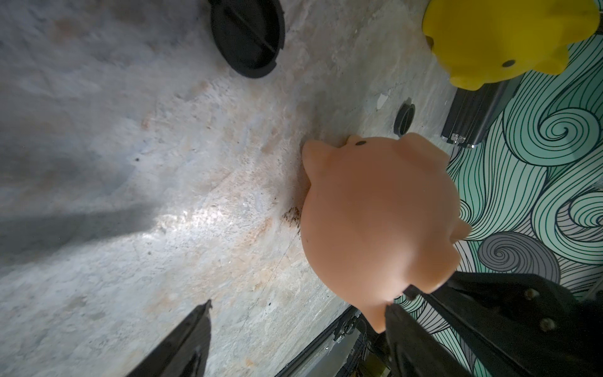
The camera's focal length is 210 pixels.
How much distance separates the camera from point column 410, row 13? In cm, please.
18.3
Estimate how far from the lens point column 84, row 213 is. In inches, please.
3.3
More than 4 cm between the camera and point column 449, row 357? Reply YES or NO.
YES
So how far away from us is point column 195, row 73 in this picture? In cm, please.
9.0
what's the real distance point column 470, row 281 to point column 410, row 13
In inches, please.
8.1
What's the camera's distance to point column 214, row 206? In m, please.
0.123
